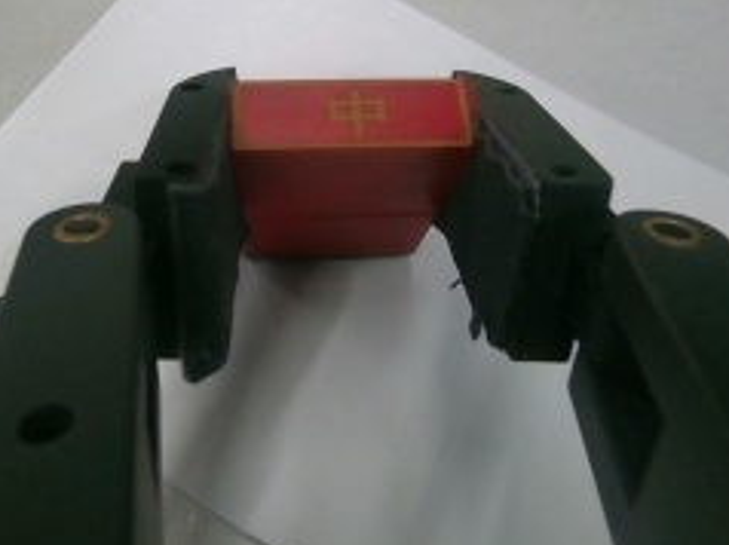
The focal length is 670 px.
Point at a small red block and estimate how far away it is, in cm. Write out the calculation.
Location: (344, 154)
Edges: (237, 168), (464, 168)
Apparent size = 464 − 237 = 227 px
Physical size ≈ 3.0 cm
Depth = focal length × physical size / apparent size = 670 × 3.0 / 227 = 8.9 cm
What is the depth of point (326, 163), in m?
0.08
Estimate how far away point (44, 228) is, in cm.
7.4
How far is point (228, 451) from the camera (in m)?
0.11
